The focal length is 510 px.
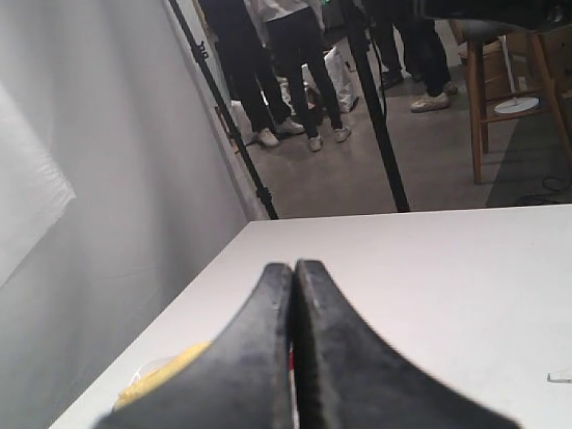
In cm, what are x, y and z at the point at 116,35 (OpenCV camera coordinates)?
(-32.7, -34.6, 97.9)

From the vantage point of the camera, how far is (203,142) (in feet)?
3.848

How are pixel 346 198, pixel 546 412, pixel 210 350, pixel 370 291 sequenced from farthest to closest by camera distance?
pixel 346 198, pixel 370 291, pixel 546 412, pixel 210 350

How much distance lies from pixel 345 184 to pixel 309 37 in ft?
3.105

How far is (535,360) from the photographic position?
53.4 centimetres

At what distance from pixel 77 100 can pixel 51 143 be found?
0.101 m

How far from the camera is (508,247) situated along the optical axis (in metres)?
0.717

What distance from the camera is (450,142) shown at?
3.064 meters

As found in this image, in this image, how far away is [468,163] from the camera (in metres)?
2.726

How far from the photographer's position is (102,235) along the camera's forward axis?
0.918 m

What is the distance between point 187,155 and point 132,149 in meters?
0.154

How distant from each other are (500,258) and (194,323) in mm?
456

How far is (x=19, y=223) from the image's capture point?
75.6 cm

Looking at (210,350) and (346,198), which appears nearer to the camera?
(210,350)

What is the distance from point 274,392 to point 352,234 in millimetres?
833

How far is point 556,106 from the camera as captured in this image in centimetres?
228.8

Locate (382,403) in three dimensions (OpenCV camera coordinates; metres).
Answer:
(0.011, 0.022, 0.062)

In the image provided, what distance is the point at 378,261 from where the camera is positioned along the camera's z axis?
2.588 ft

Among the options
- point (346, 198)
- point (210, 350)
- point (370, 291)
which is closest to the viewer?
point (210, 350)

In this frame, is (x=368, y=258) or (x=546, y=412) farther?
(x=368, y=258)

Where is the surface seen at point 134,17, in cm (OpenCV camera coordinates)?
(-30.5, -39.7, 101.7)

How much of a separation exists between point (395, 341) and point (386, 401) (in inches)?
23.19

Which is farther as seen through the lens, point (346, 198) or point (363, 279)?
point (346, 198)
